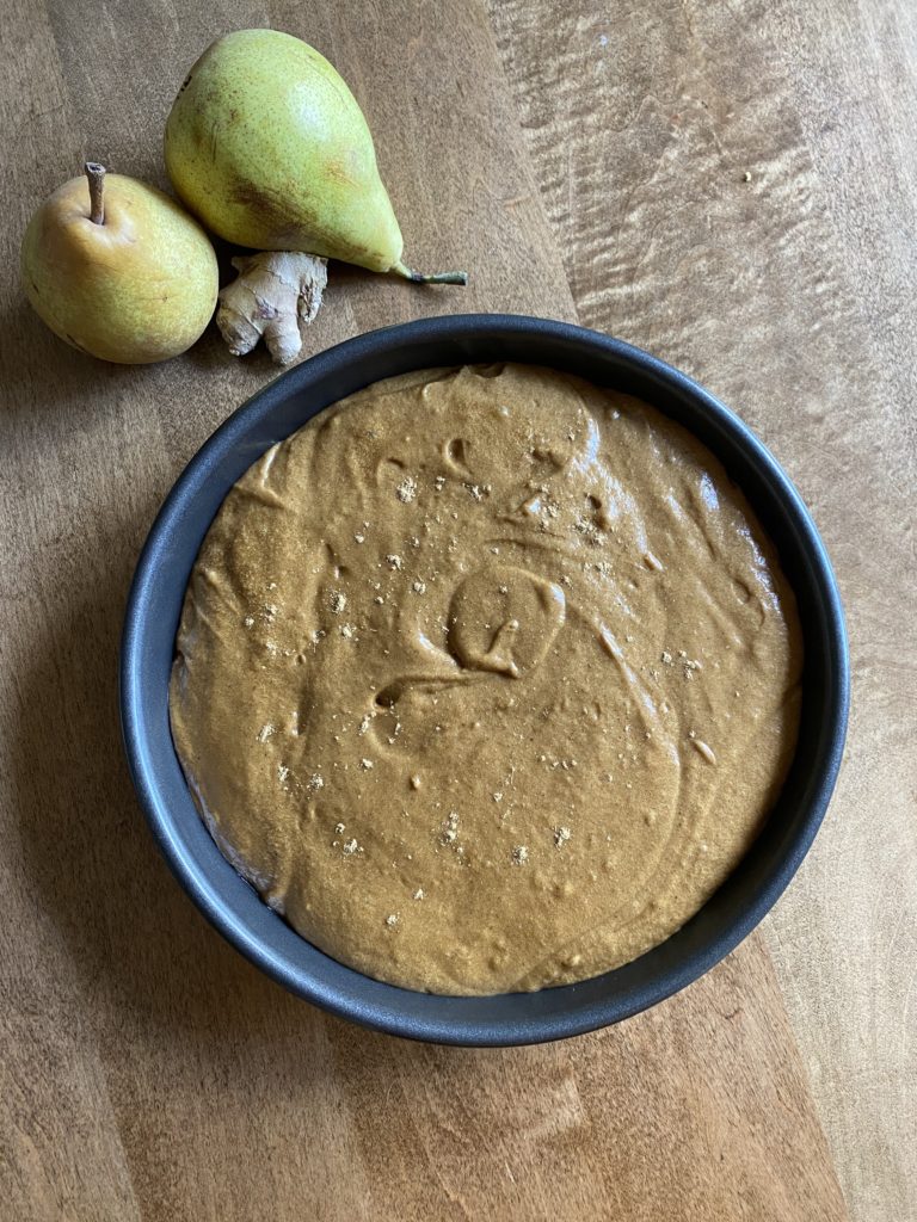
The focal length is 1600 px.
[request] How big is the pear stem @ (431, 277) along its longest side (centimetres)?
[reply] 2.6 cm
[request] In the real world, how wide is the round cake pan @ (160, 652)?
Options: 13.9 cm | 22.7 cm
[reply] 22.7 cm
[request] Would the pear @ (283, 154) go between two walls 4 cm apart?
Options: Yes | No
[reply] No
[request] Is the width of the ginger root @ (271, 302) above 7 cm?
Options: No | Yes
[reply] No
[request] Okay, and how long is the pear @ (283, 154)?
Options: 4.7 cm | 9.9 cm
[reply] 9.9 cm
[request] Before I do anything, I need to know how wide the pear stem @ (431, 277) is. Measure in centimetres.
[reply] 0.4 cm
